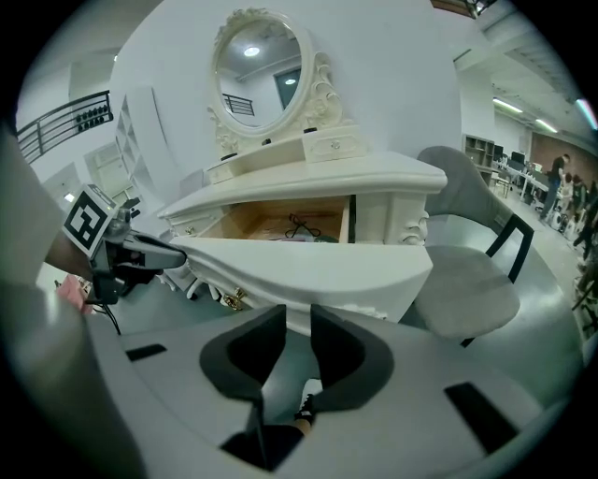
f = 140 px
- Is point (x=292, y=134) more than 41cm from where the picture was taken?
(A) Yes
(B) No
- (A) Yes
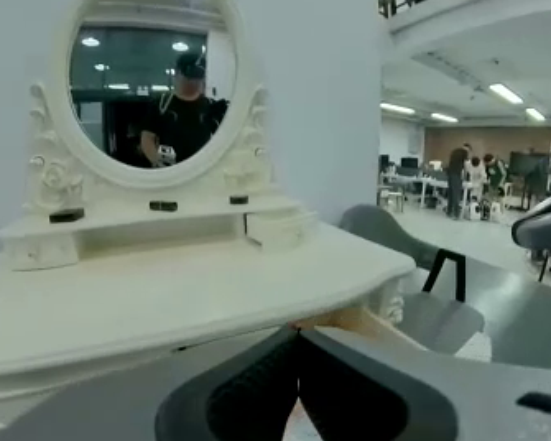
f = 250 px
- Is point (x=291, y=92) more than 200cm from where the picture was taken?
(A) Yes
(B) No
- (B) No
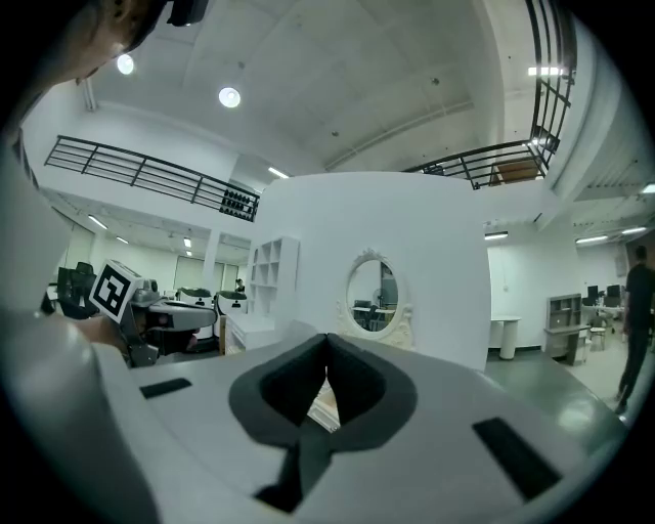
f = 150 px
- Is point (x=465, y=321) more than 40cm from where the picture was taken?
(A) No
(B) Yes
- (B) Yes
